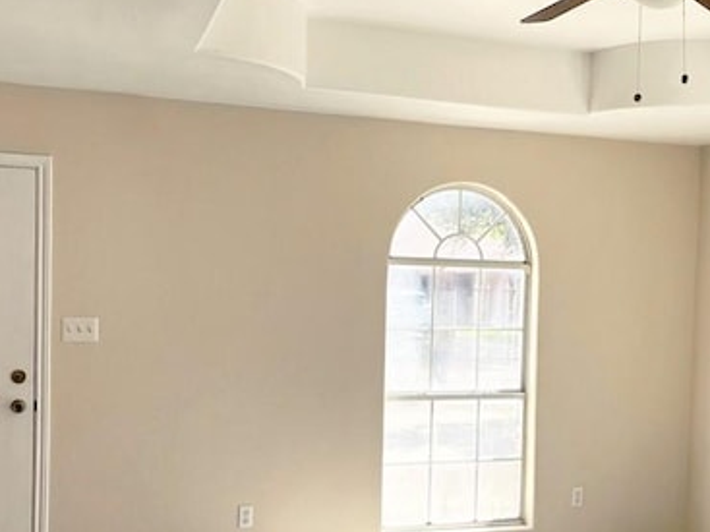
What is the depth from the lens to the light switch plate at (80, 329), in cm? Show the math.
Edges: (61, 329), (100, 329)
True span parallel to the image plane ≈ 18.0 cm
Apparent span = 100 - 61 = 39 px
Focal length ≈ 900 px
Distance from the camera = focal length × true span / apparent span = 900 × 18.0 / 39 = 415.4 cm
